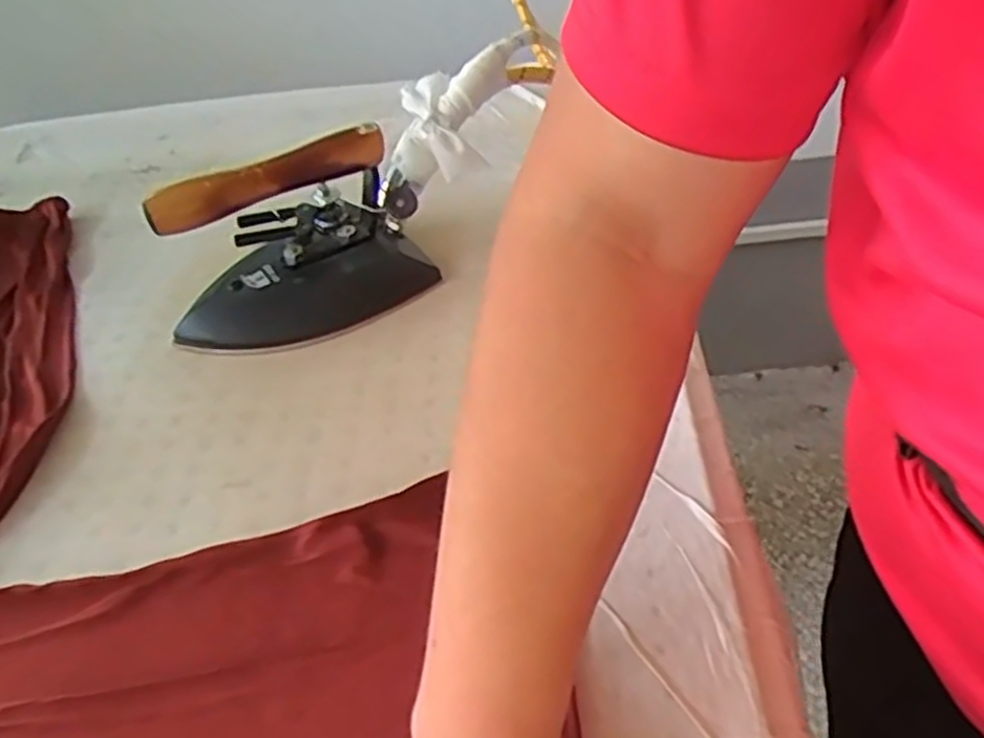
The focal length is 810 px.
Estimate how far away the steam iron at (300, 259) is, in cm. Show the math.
Opposite edges: (173, 340), (429, 259)
True size across the line of sight ≈ 19.4 cm
Apparent size = √((429 − 173)² + (340 − 259)²) = 269 px
Depth = focal length × true size ÷ apparent size = 810 × 19.4 ÷ 269 = 58.4 cm
